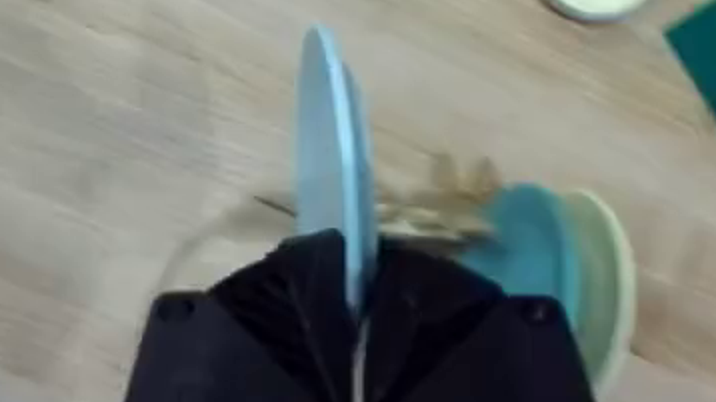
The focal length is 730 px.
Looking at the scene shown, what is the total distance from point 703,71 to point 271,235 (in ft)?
0.926

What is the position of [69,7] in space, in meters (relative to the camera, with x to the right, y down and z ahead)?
(-0.160, -0.108, 0.404)

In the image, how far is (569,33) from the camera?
444 millimetres

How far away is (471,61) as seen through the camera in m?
0.434

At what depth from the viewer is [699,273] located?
0.445 metres

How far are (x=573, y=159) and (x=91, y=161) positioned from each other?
0.911 ft

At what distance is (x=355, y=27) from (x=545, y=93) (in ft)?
0.394

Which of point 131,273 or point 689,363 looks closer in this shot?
point 131,273

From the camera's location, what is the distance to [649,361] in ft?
1.435

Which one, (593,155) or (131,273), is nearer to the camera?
(131,273)

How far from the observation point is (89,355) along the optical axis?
0.393 meters

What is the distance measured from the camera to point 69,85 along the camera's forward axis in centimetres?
40.1

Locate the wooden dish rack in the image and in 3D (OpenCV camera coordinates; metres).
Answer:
[433, 213], at (0.042, 0.007, 0.415)

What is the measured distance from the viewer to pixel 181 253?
40.3 cm

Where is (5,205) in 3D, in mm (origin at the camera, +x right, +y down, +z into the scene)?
(-190, 2, 392)

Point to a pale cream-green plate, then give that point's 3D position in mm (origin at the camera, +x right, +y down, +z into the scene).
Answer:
(617, 281), at (111, 34, 316)

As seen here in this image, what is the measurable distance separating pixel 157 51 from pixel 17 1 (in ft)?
0.262

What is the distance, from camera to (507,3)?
440mm

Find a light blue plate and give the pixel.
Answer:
(333, 153)
